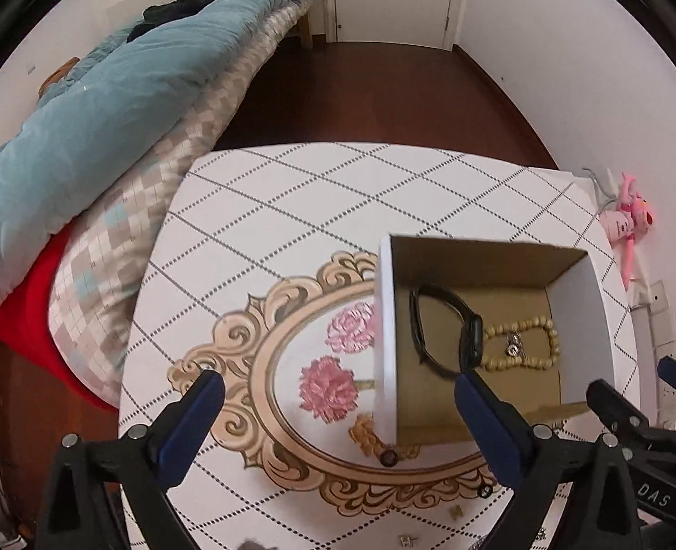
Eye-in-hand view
Answer this for the image: the table @ (290,199) closer to the camera than the open cardboard box @ (386,327)? Return JSON. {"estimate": false}
Estimate the extra distance from the camera to the surface at (205,230) compared with the black watch @ (441,327). In centimeters, please. Return JSON. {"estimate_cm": 5.1}
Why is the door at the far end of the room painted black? The door at the far end is actually white, not black.
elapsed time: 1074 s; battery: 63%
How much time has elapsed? The elapsed time is 1074 s.
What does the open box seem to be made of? It seems to be made of cardboard.
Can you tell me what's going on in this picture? Dark robot grippers reach over a table with a patterned, floral cover, where an open box holds a black wristband and a beaded bracelet, with bedding and a door in the room beyond.
